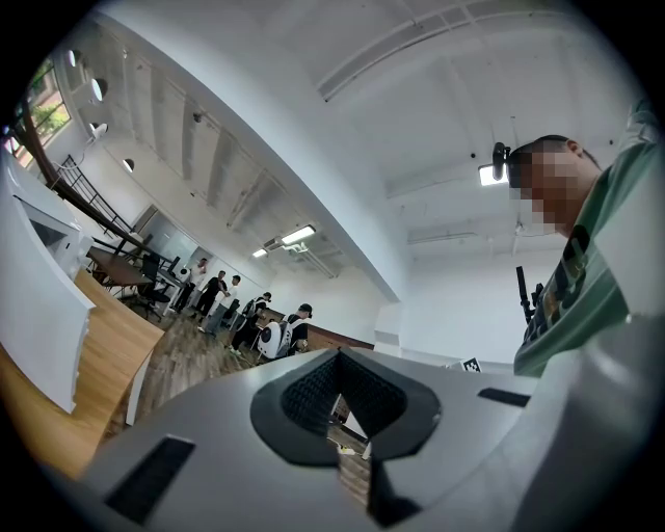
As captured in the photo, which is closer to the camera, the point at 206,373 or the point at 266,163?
the point at 266,163

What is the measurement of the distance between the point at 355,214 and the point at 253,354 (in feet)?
13.84

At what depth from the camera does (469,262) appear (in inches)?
81.58

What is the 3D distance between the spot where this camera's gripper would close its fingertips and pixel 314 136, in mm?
1799

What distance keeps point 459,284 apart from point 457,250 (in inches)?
23.48

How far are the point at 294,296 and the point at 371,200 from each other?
3.83 m

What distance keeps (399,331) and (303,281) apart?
3.51 m

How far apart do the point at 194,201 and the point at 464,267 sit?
822.8 centimetres

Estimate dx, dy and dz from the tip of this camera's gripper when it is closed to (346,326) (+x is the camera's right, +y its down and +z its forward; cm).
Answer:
(21.6, 106.1, 292.3)

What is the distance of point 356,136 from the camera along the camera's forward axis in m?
1.69

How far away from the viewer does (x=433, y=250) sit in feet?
8.18

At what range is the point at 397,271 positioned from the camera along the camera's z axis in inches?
89.51

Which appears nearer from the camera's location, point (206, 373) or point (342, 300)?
point (206, 373)

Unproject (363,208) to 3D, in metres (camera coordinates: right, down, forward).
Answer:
(0.321, -0.723, 1.726)

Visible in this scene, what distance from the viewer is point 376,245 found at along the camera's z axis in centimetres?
187.8

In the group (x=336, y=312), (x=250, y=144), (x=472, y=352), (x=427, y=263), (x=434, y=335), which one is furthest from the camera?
(x=336, y=312)

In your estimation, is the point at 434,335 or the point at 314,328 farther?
the point at 314,328

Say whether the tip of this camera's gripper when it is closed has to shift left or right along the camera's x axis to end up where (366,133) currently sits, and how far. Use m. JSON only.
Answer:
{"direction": "right", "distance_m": 0.390}

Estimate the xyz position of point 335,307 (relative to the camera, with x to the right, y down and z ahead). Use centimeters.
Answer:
(-0.4, 82.5, 353.5)

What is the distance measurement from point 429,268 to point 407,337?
4.025 ft

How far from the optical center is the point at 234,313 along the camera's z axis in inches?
208.40

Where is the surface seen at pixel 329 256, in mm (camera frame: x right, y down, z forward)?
(-140, -388, 4093)

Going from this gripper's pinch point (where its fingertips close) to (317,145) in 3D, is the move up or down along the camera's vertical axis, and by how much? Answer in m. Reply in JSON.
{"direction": "up", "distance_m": 1.264}

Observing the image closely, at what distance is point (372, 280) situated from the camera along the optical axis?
6.843 feet

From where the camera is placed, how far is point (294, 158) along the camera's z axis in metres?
1.09

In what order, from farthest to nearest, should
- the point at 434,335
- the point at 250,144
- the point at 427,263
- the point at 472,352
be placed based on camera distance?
the point at 427,263, the point at 434,335, the point at 472,352, the point at 250,144

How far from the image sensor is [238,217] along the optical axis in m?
4.54
